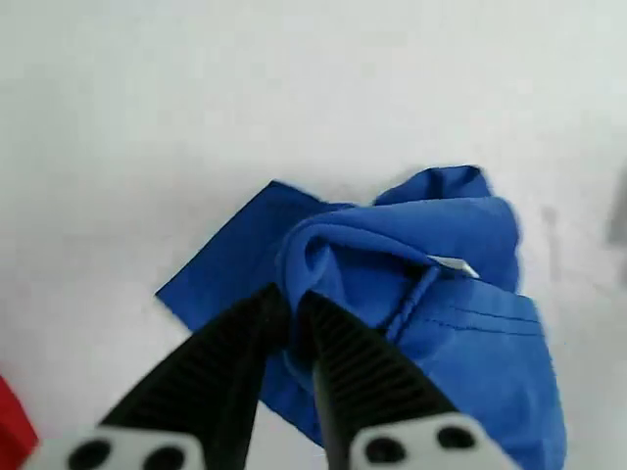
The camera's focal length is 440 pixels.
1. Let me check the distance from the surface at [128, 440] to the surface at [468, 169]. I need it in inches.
roughly 9.7 inches
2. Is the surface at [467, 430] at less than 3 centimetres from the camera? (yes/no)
No.
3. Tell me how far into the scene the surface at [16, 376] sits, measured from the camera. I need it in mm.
Maybe 277 millimetres.
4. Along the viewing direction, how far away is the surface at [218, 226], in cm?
28.4 centimetres from the camera.
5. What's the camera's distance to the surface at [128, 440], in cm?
I'd estimate 7.3 centimetres.
